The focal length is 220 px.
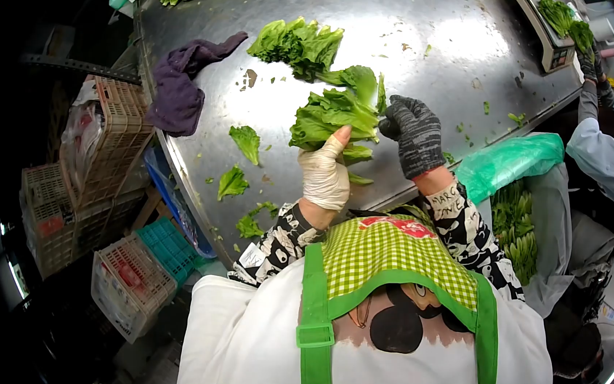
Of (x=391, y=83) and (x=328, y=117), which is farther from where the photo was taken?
(x=391, y=83)

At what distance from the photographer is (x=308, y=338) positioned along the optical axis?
0.498 feet

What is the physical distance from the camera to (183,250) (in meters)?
1.270

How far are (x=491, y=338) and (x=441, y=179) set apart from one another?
213 mm

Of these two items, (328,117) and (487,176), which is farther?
(487,176)

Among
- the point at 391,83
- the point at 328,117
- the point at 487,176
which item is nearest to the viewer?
the point at 328,117

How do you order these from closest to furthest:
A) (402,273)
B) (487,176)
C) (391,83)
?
(402,273), (487,176), (391,83)

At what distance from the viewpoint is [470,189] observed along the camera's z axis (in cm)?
33.2

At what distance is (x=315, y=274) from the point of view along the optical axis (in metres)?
0.209

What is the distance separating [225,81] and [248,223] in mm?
327

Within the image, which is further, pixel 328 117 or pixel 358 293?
pixel 328 117

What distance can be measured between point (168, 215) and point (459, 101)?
163.0 centimetres

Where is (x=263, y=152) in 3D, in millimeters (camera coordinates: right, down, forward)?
(-94, -84, 464)

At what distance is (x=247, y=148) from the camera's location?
45.3 cm

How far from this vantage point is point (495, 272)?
0.701 feet

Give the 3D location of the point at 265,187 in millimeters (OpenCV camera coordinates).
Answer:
(-88, -9, 474)

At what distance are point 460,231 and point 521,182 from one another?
45.4 cm

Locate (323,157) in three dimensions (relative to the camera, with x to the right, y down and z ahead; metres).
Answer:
(0.020, -0.043, 0.274)

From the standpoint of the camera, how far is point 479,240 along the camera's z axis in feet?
0.830

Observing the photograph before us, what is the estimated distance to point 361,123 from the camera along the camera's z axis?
0.923 feet

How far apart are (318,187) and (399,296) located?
0.540ft

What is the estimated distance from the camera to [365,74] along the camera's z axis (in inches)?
15.18

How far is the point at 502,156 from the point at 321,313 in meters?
0.457
